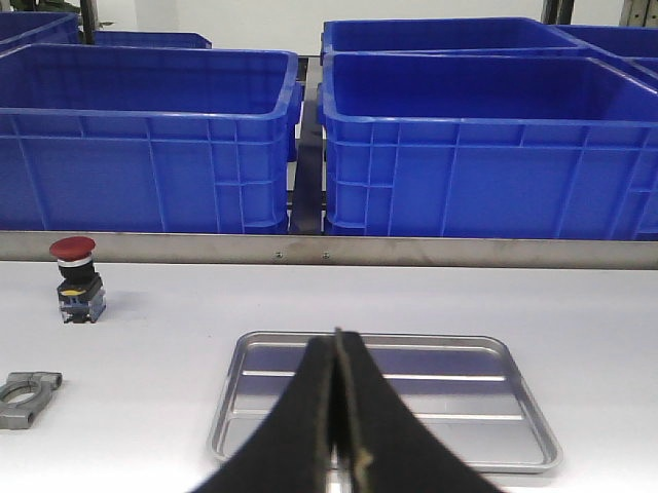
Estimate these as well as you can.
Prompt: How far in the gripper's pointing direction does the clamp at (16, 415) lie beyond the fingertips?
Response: The clamp at (16, 415) is 19.0 cm ahead.

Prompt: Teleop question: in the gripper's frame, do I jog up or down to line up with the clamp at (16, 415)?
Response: Move down.

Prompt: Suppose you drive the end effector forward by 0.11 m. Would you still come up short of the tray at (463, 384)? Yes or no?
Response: yes

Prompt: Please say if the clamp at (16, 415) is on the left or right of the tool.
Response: Confirmed: left.

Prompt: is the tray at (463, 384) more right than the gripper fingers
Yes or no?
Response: yes

